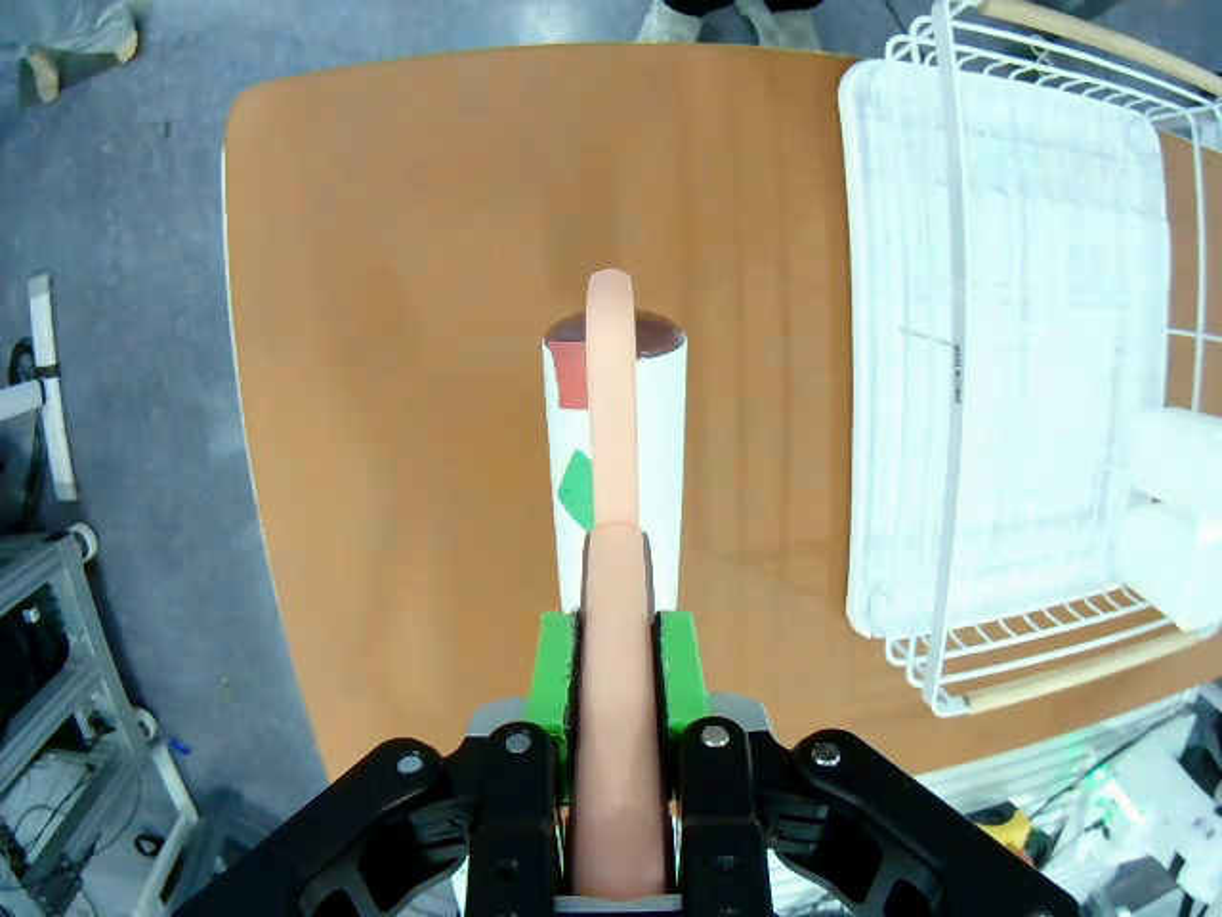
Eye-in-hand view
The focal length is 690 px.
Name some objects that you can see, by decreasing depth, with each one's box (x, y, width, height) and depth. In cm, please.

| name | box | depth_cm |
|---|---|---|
| grey metal frame | [0, 535, 149, 382] | 125.4 |
| white wire dish rack | [840, 0, 382, 716] | 42.5 |
| white cup | [542, 309, 145, 302] | 17.1 |

